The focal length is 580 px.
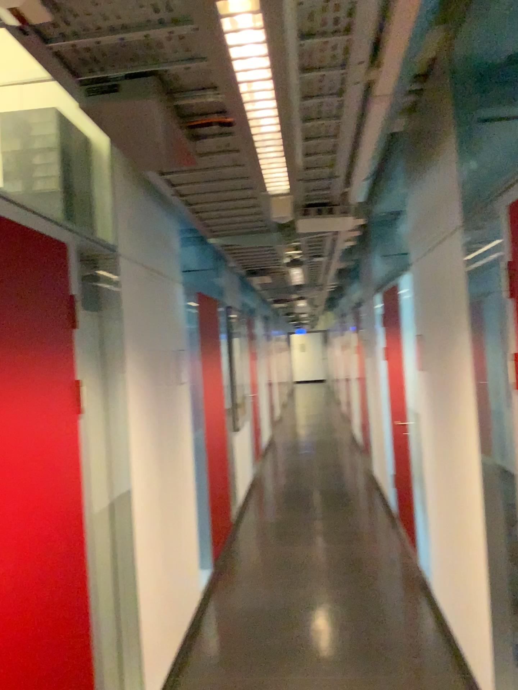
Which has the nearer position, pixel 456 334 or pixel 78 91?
pixel 78 91

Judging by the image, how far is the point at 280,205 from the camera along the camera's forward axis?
251 centimetres

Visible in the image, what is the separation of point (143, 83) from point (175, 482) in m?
2.69

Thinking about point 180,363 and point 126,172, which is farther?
point 180,363

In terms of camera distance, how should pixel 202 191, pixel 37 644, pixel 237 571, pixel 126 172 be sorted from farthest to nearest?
pixel 237 571 → pixel 126 172 → pixel 202 191 → pixel 37 644

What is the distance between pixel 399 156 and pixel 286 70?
228 cm

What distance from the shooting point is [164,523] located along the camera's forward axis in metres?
3.17

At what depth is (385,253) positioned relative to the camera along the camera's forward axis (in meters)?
3.77

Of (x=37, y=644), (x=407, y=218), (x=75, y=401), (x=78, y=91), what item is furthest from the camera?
(x=407, y=218)

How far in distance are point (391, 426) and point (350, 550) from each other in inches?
41.4

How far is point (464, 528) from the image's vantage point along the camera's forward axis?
2.57m

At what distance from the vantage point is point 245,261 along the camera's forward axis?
427 cm

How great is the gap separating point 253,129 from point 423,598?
3235mm

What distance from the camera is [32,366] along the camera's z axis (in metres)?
1.76

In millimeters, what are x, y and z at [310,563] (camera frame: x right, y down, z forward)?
(394, 1701, 4328)

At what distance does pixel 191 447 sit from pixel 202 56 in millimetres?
3269

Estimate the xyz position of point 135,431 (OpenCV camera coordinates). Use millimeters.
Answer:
(-585, 447, 2736)

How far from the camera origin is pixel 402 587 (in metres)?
3.81

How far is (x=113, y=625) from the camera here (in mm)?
2502

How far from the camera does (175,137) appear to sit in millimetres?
1585

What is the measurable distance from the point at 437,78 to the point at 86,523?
2.44m

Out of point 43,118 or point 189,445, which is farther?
point 189,445

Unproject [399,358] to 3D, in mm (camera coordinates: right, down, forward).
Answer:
(961, 143, 3908)
